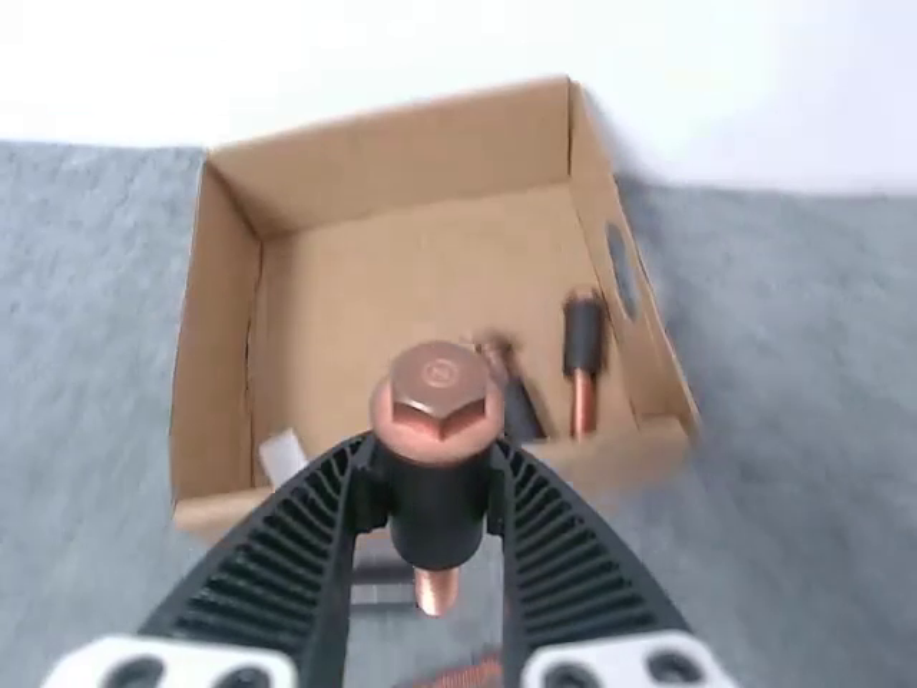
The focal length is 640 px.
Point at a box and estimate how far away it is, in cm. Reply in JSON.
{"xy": [358, 240], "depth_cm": 36.8}
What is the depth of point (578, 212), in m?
0.357
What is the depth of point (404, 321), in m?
0.338
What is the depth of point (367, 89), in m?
0.358
